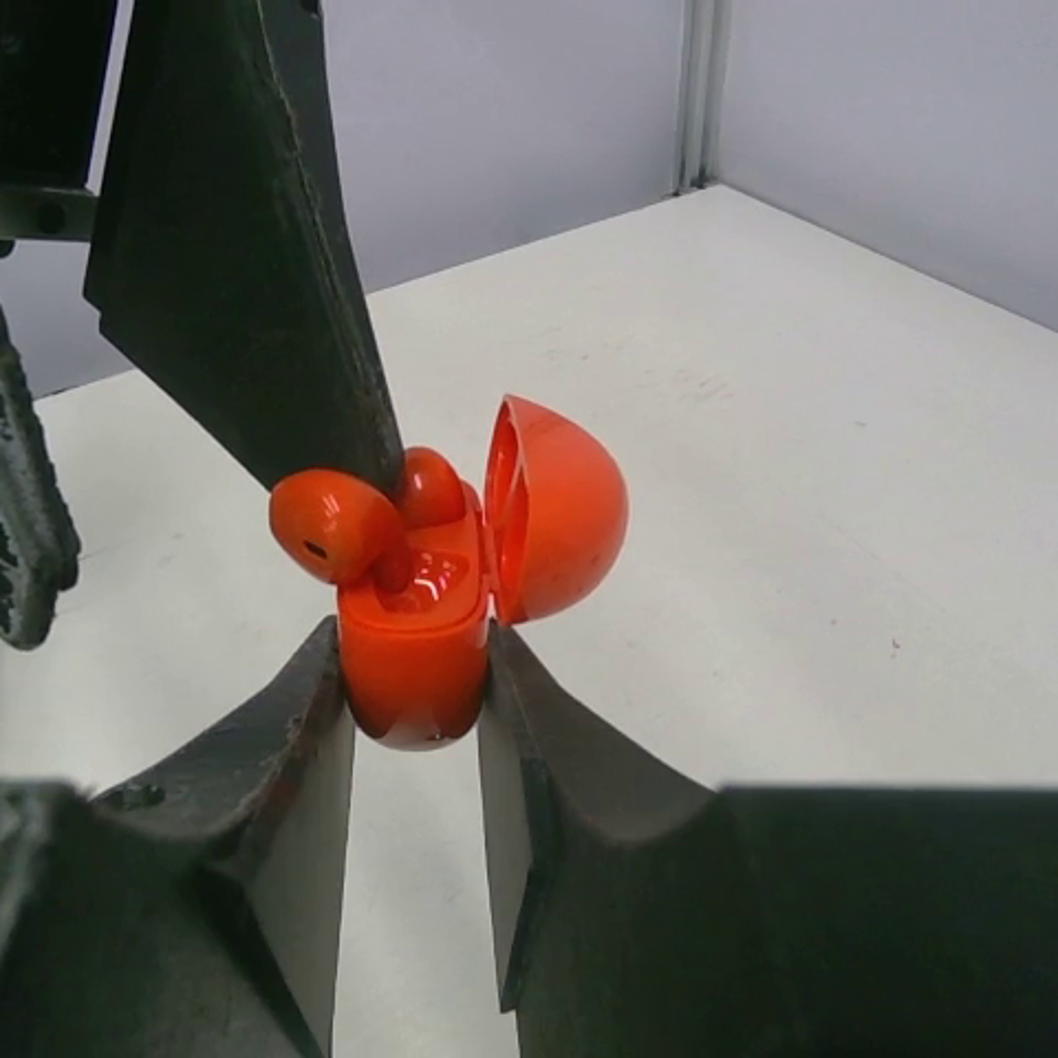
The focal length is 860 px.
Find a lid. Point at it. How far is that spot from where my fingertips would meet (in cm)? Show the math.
Where the fingertips would meet: at (418, 636), depth ≈ 14.9 cm
Lid: at (552, 497), depth ≈ 10.7 cm
Ahead = object depth - fingertip depth = 10.7 - 14.9 = -4.2 cm
Right of the fingertips ≈ 1.7 cm
Down from the fingertips ≈ -2.2 cm
Distance = √(ahead² + right² + down²) = √((-4.2)² + 1.7² + (-2.2)²) = 5.0 cm
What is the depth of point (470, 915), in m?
0.328
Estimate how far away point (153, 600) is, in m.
0.477
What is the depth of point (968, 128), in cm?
59.5
